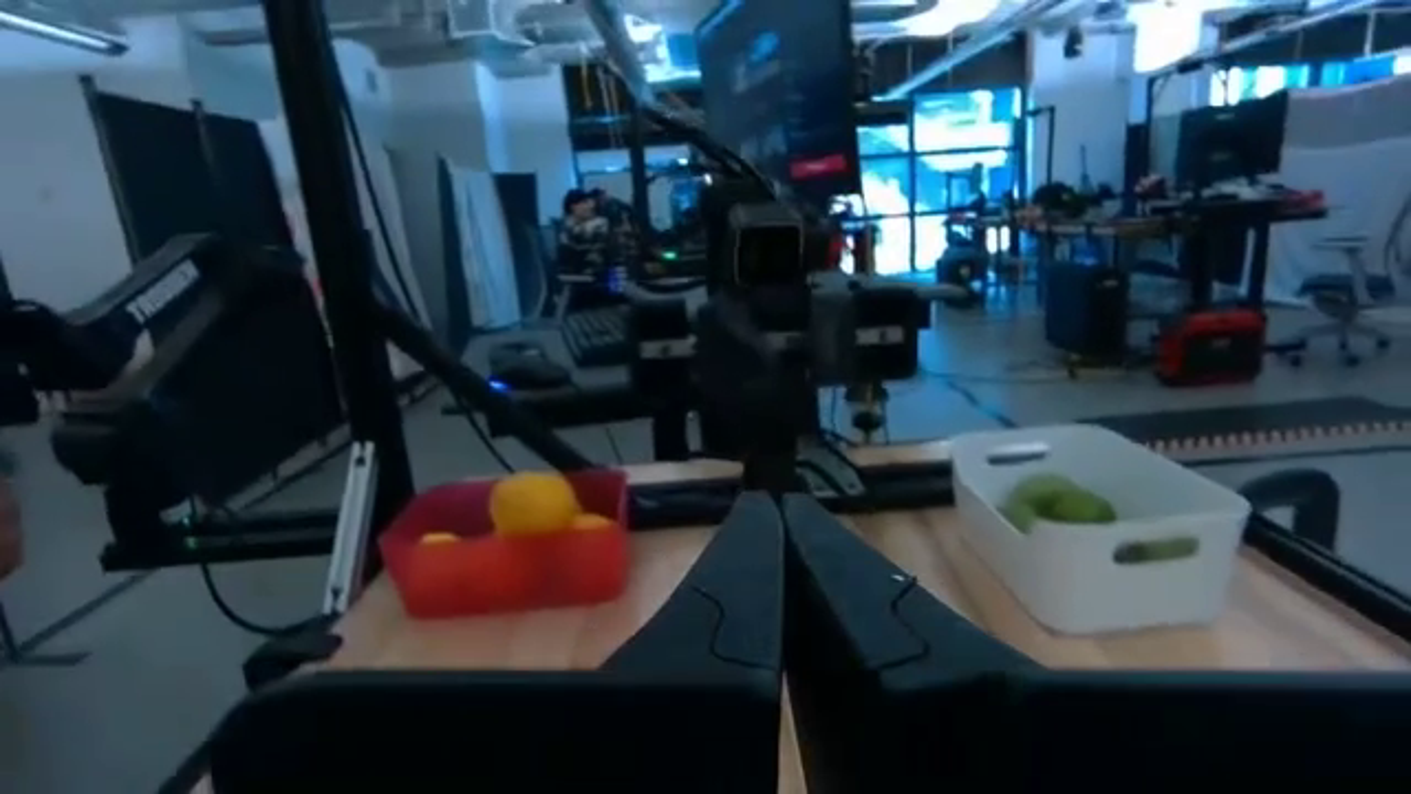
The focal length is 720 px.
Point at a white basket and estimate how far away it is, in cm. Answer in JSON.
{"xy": [1090, 594], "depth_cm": 45.8}
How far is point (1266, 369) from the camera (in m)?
3.878
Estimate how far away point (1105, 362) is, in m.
4.165
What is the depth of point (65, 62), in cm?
347.9
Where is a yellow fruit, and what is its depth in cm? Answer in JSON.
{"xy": [532, 497], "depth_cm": 54.1}
